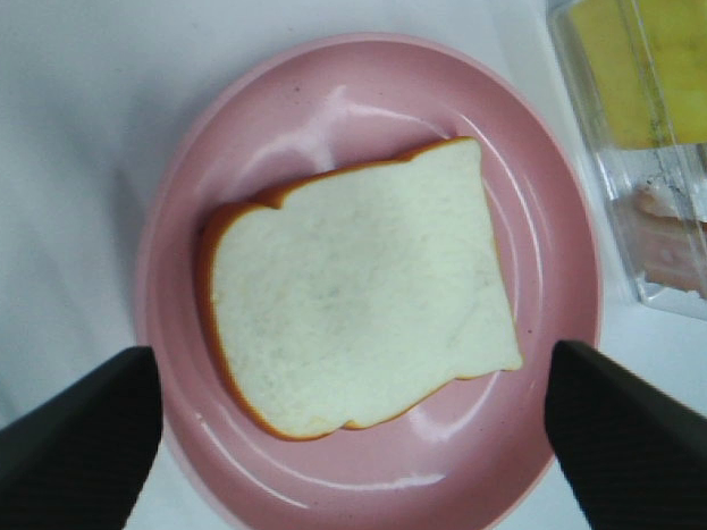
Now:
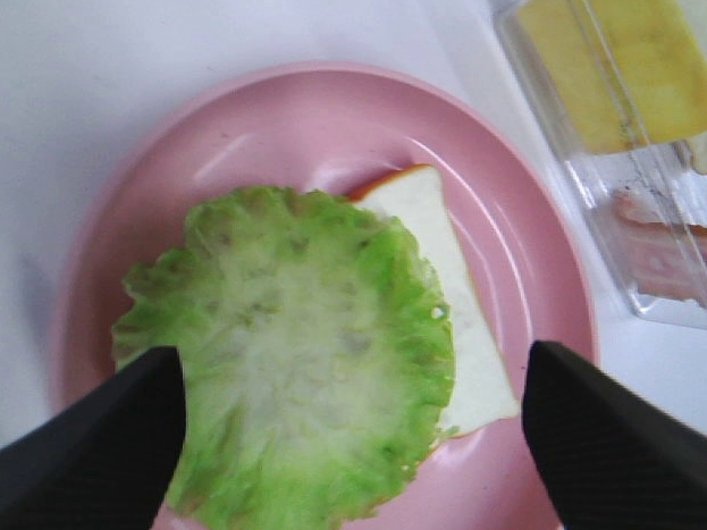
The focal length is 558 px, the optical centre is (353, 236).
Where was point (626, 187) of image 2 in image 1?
[648, 182]
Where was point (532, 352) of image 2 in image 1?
on the gripper
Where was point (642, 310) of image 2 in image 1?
[647, 298]
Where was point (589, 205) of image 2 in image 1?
[611, 197]
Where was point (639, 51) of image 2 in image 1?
[677, 57]
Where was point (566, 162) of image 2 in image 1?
[596, 154]
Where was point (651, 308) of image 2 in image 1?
[656, 297]
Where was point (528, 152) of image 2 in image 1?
[562, 139]
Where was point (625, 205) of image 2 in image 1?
[645, 199]
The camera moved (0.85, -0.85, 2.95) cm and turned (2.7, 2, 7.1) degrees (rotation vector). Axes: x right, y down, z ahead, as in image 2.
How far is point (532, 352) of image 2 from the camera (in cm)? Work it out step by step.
Match in image 1: it moves with the camera, so can't triangulate
Depth by eye: about 11.6 cm
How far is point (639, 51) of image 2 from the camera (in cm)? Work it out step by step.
Match in image 1: (677, 57)
Lens distortion: small
With the camera's turn undone = (677, 57) rotated by (-2.7, -2, -7.1) degrees = (625, 53)
Shift in x = 625 - 639 = -14 px
Pixels from centre = 625 - 353 = 272 px
Depth = (focal length * move right - pixels from centre * move ahead) / shift = (558 * 0.85 - 272 * 2.95) / (-14) = (474.3 - 802.4) / (-14) = -328.1 / (-14) = 23.4 cm
